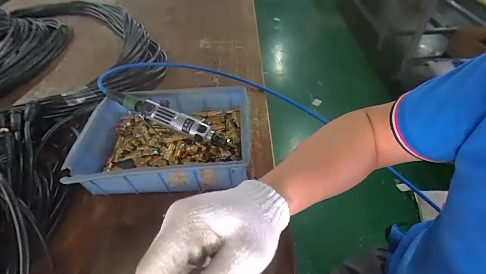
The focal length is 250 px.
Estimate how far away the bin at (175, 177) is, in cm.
47.9
